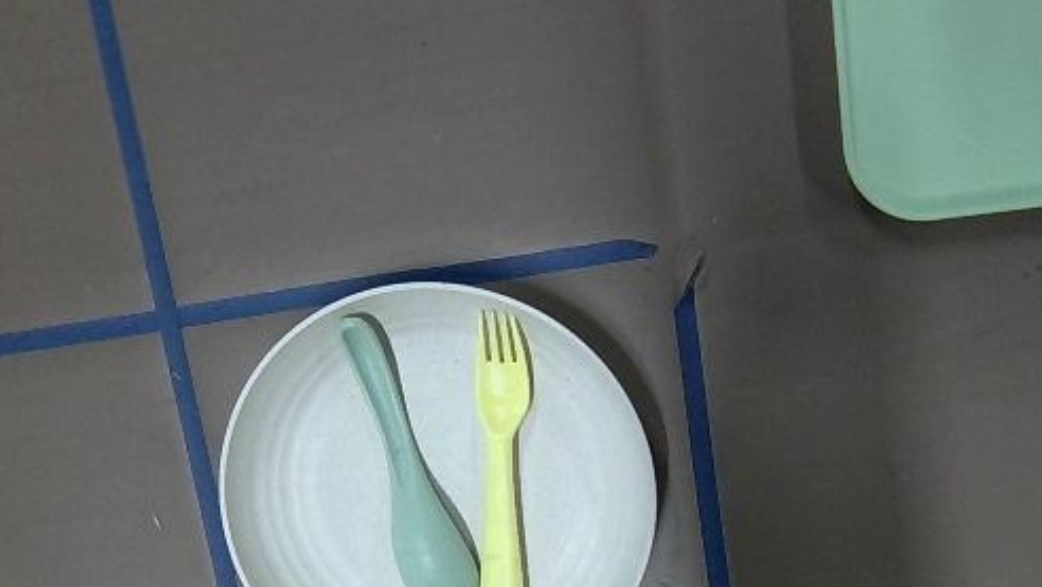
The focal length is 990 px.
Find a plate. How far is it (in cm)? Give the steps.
Location: (306, 505)
Endpoints: (221, 495), (655, 495)
Apparent size = 655 - 221 = 434 px
True size: about 20.5 cm
Depth = focal length * true size / apparent size = 990 * 20.5 / 434 = 46.8 cm
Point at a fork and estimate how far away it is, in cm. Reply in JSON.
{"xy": [502, 357], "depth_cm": 46.8}
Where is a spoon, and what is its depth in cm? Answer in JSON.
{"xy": [437, 564], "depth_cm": 48.6}
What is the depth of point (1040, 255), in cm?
45.9
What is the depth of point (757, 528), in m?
0.492
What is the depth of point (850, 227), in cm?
46.0
